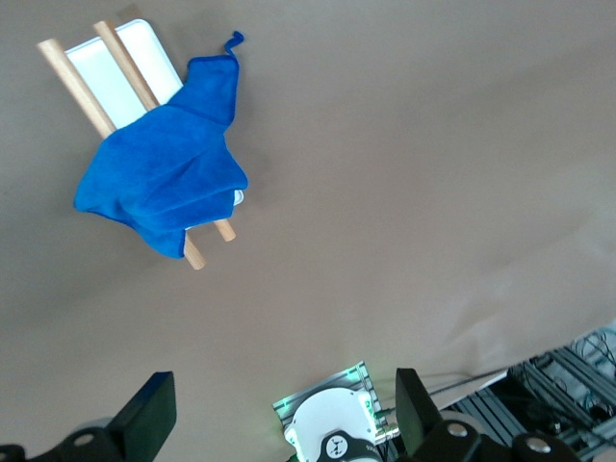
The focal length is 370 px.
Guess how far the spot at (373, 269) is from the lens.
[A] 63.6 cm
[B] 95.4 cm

A

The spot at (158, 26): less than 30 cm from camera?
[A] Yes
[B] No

B

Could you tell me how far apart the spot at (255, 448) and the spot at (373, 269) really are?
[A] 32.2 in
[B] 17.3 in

B

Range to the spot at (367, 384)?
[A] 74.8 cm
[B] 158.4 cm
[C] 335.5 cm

A

